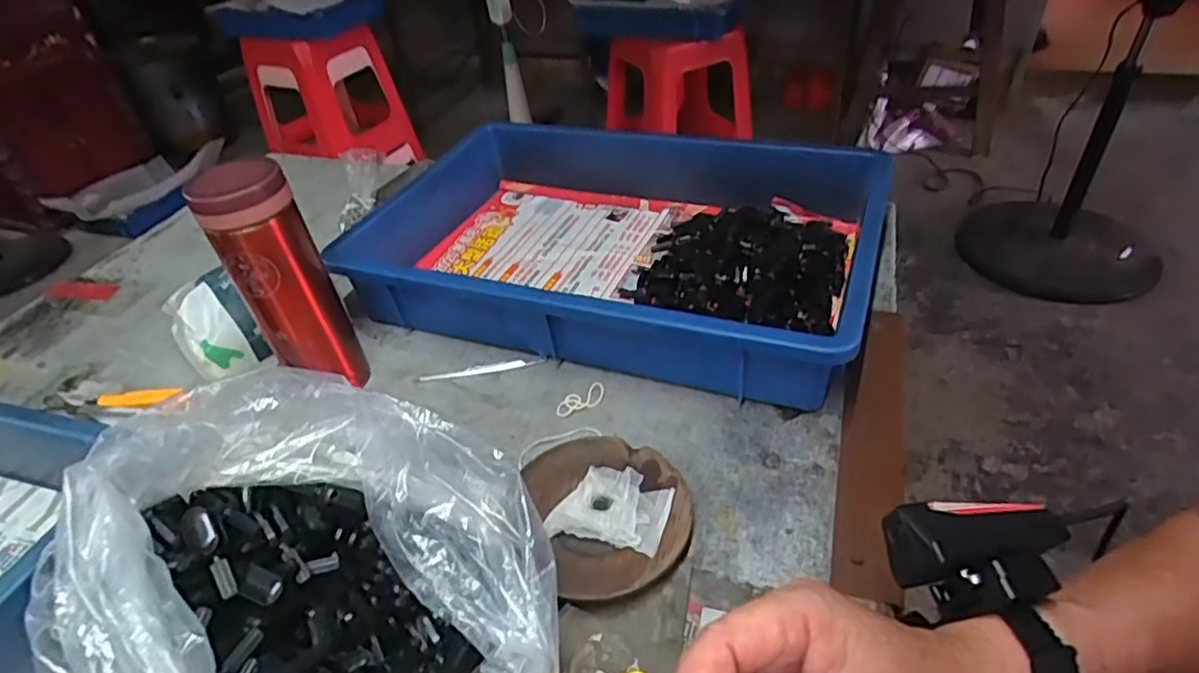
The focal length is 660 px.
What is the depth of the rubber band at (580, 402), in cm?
49.4
